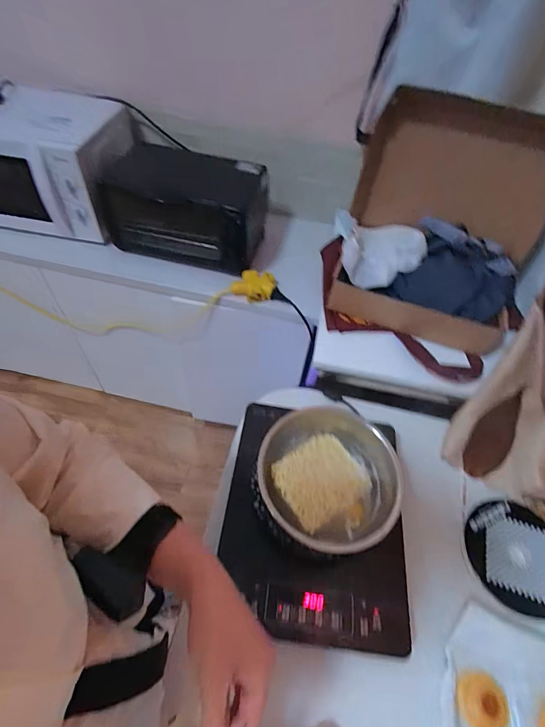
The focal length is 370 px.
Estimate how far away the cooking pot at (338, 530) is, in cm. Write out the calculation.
Edge pixels: (329, 406), (329, 554)
Actual size: about 22.8 cm
Size in pixels = 554 - 406 = 148 px
Depth = focal length * actual size / size in pixels = 370 * 22.8 / 148 = 57.0 cm
